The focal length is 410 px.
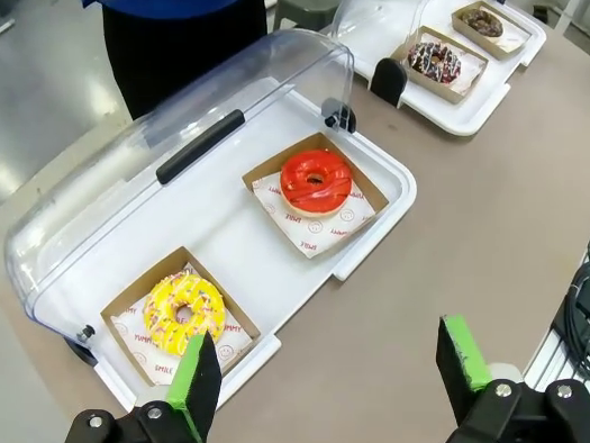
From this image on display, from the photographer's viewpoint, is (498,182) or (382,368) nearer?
(382,368)

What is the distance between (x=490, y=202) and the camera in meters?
0.54

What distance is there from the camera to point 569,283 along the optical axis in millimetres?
483

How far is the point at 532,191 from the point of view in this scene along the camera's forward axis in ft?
1.80

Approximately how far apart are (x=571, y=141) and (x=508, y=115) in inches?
5.30

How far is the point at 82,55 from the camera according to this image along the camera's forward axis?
1994 mm

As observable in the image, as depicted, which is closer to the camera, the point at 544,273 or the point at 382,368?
the point at 382,368

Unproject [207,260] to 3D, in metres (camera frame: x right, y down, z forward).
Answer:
(-0.107, 0.048, 0.488)

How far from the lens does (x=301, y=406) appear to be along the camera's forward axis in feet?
1.37

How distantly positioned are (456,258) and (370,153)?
0.18 m

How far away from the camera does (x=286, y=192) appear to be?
1.626 ft

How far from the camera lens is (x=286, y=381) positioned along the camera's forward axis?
429mm

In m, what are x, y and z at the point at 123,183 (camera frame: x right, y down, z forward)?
(-0.146, -0.031, 0.323)

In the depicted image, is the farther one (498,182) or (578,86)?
(578,86)

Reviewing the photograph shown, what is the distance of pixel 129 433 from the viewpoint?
0.09 m

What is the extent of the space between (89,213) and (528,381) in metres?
0.66

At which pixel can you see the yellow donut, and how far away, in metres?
(183, 312), 0.453 metres

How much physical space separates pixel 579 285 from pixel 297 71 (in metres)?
0.63
